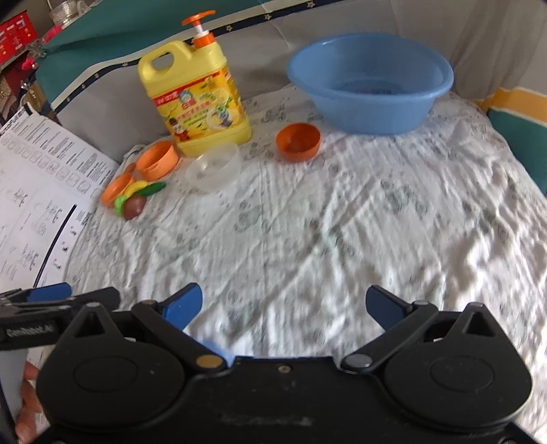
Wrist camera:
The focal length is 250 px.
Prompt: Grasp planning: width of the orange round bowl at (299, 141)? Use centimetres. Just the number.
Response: 6.6

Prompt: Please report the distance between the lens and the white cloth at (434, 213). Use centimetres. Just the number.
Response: 25.7

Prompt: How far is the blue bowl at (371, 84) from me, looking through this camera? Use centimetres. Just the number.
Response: 44.1

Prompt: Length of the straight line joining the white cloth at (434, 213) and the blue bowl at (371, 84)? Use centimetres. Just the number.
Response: 33.2

